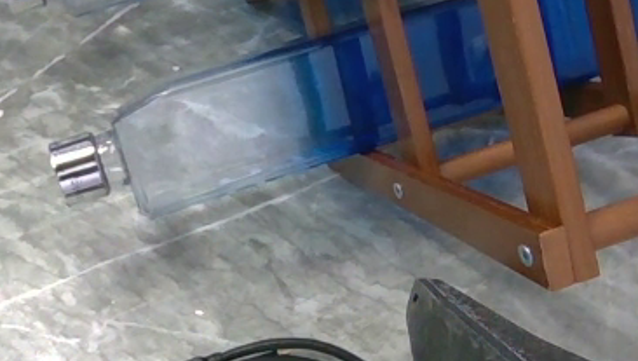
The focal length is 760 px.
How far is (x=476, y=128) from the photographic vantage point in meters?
0.47

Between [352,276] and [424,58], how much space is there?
12.2 centimetres

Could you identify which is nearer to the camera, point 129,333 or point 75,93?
point 129,333

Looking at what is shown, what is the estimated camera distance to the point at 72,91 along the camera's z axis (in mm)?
492

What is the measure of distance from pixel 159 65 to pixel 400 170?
223mm

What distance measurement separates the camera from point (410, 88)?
1.110 ft

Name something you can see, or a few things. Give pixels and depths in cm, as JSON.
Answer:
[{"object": "blue square bottle", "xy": [370, 91], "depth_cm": 38.2}]

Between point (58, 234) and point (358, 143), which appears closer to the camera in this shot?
point (358, 143)

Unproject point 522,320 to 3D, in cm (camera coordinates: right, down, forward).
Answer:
(10.3, 7.3, 40.7)

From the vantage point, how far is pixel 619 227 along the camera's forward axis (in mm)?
254

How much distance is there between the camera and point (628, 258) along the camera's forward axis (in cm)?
43.0

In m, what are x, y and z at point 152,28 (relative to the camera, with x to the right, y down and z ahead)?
(-0.118, -0.107, 0.525)

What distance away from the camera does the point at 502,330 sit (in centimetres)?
11.6

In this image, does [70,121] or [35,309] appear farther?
[70,121]

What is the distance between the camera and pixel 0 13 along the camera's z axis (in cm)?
53.4

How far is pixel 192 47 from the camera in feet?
1.69

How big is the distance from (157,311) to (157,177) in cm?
8.7

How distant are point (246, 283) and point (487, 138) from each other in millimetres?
170
